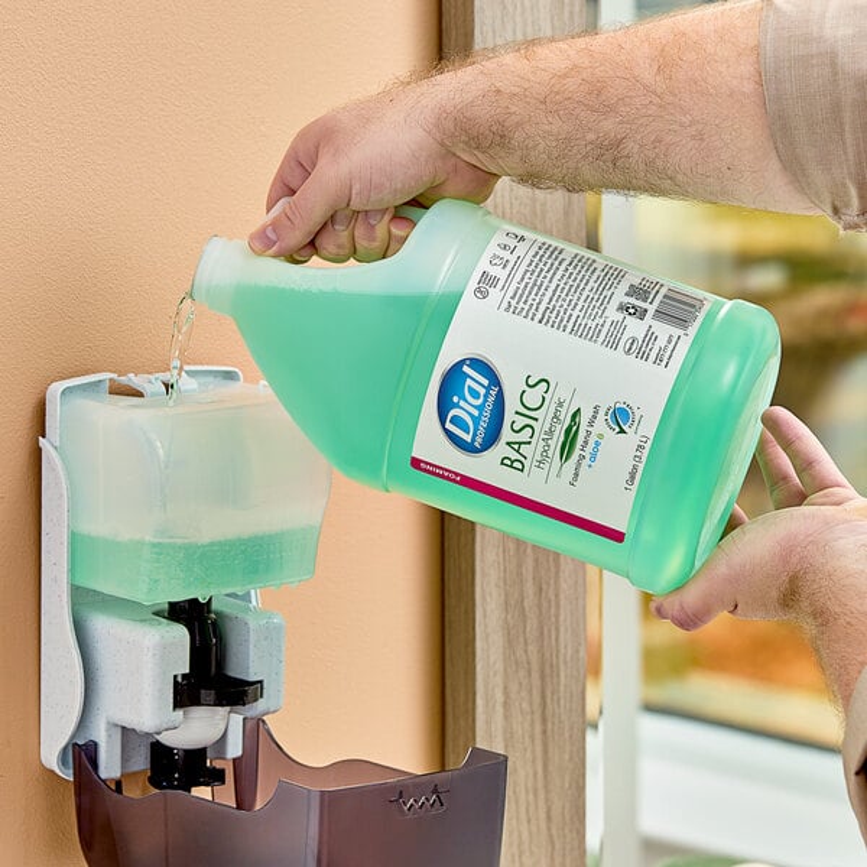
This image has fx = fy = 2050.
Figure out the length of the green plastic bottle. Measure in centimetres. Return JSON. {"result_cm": 29.6}
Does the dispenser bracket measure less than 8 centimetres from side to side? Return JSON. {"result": false}
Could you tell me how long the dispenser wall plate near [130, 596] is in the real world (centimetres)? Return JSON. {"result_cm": 22.9}
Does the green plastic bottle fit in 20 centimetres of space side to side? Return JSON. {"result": true}
